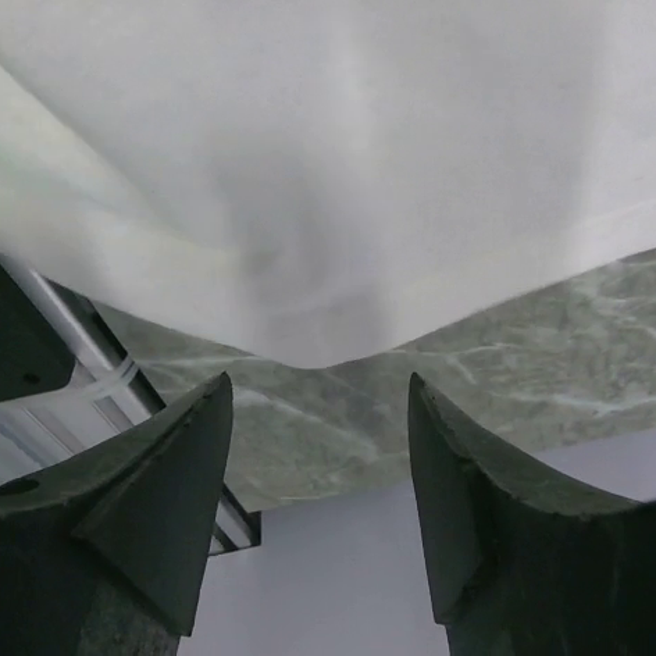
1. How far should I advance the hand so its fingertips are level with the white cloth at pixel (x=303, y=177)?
2.7 in.
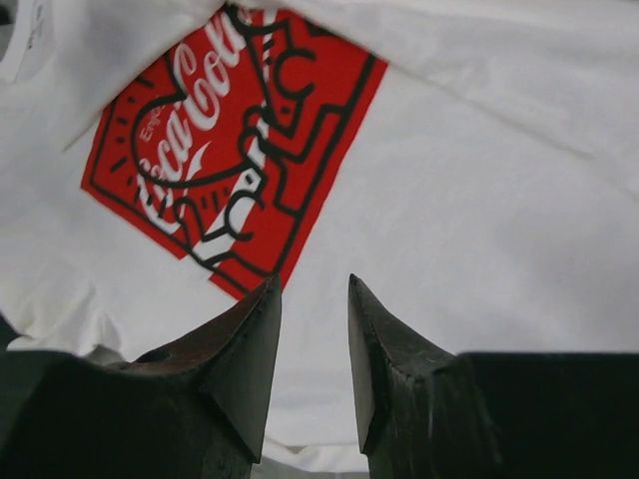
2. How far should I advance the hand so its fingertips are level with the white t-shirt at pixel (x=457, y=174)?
4.5 in.
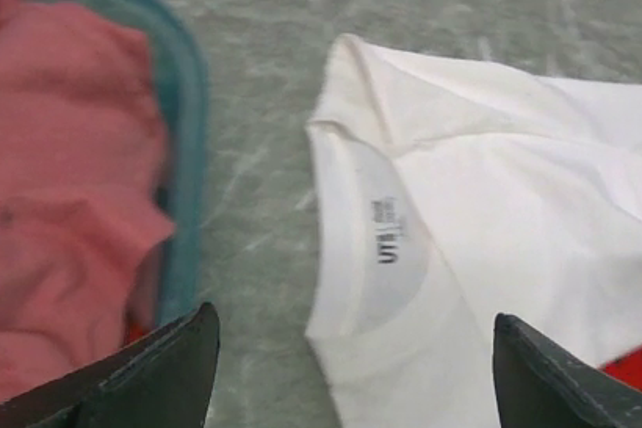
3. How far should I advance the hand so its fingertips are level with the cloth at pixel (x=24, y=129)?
4.7 in.
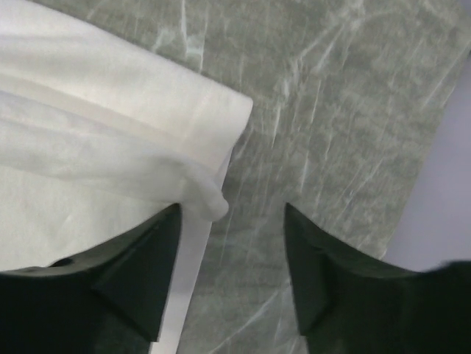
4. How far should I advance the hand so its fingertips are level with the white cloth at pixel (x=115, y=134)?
0.8 in.
